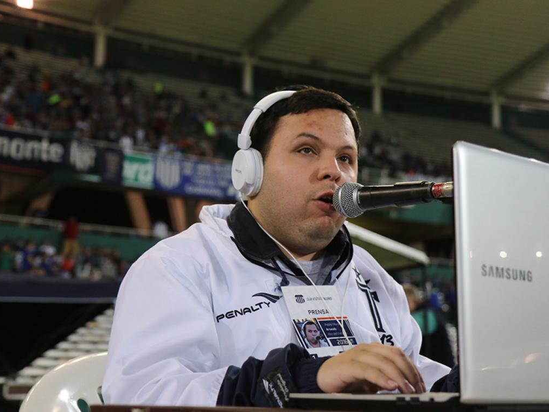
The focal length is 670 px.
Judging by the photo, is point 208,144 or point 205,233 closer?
point 205,233

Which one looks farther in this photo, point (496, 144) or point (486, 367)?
point (496, 144)

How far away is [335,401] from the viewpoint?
0.88m

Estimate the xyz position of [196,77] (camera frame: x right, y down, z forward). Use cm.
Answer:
(-239, -393, 2056)

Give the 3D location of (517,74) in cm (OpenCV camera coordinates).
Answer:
(759, -411, 2094)

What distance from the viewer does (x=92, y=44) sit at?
19.0 metres

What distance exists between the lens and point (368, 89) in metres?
22.5

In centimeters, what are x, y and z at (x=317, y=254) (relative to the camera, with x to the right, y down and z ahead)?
(12, 13, 181)

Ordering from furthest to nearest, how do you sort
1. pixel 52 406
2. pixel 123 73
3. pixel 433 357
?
pixel 123 73
pixel 433 357
pixel 52 406

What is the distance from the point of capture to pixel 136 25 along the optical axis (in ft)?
62.1

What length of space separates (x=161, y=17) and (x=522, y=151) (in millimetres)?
12123

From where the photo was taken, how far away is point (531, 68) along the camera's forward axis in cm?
2044

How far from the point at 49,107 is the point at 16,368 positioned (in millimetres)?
8729

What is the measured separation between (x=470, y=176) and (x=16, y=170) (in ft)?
41.3

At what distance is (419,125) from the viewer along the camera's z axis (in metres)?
22.5

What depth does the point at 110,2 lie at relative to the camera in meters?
17.6

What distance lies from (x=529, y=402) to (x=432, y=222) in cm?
1747

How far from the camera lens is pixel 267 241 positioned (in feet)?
5.40

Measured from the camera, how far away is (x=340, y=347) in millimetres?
1527

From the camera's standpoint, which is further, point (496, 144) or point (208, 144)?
point (496, 144)

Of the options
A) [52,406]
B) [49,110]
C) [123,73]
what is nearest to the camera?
[52,406]

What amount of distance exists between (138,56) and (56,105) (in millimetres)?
5936

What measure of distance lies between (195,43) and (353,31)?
466 centimetres
